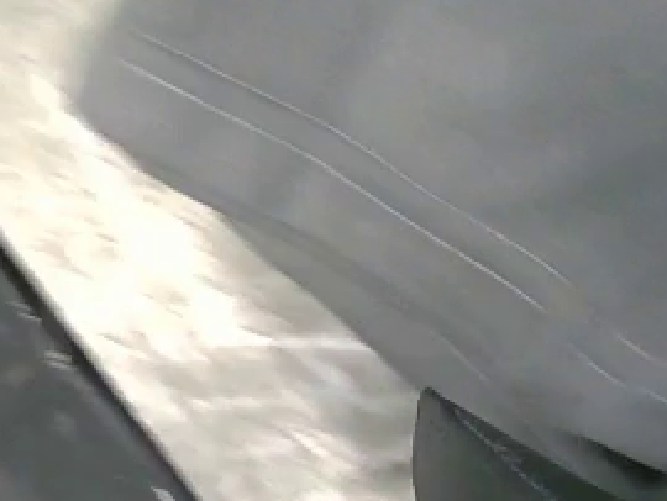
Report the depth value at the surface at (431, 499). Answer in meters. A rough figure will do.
0.14
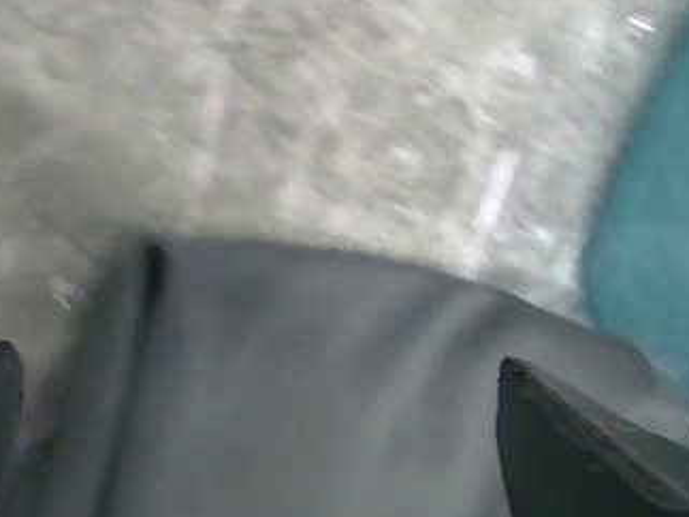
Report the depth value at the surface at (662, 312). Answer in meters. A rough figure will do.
0.32
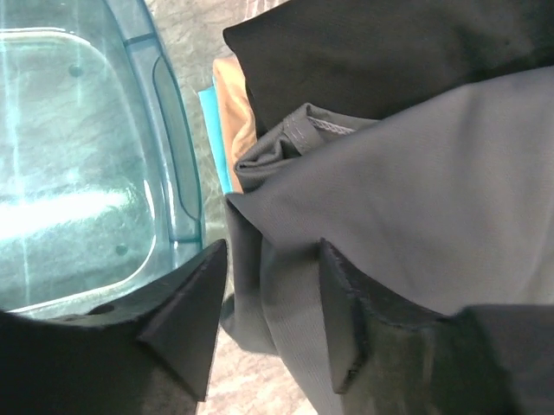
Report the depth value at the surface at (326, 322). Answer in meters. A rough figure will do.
0.12
